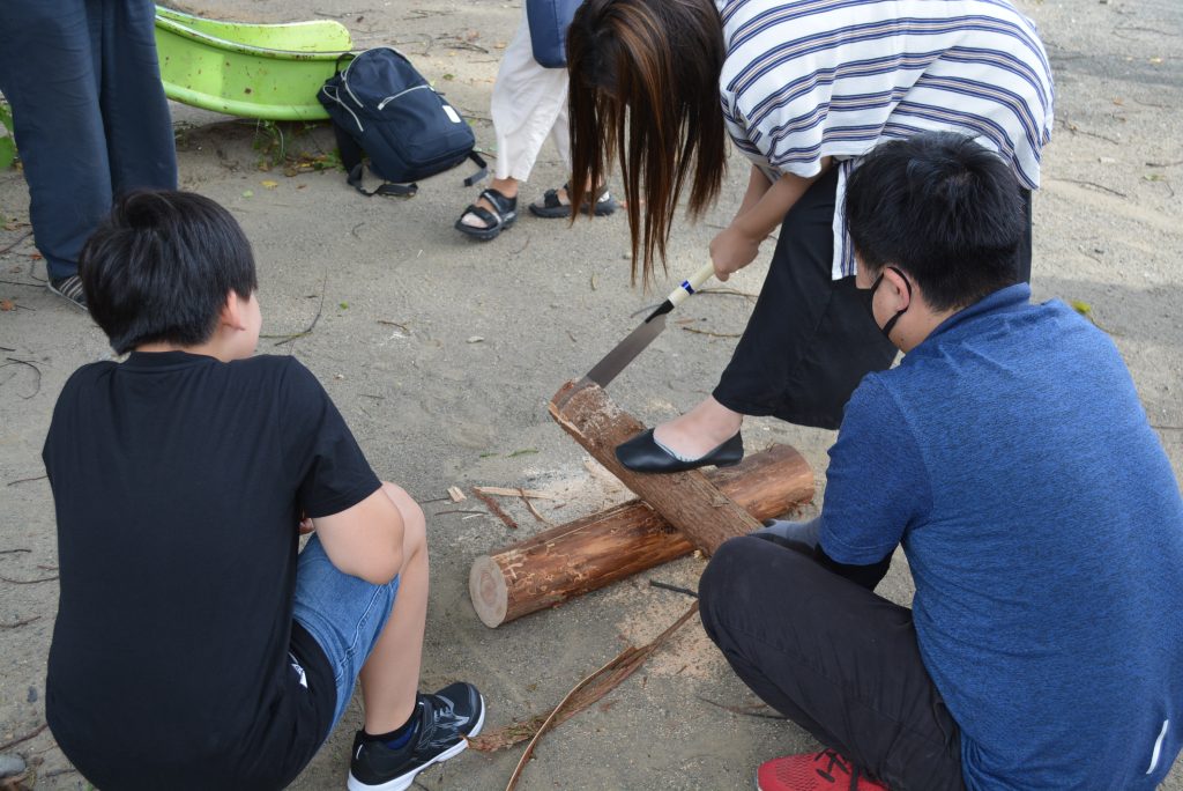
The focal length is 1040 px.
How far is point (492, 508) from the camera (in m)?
2.850
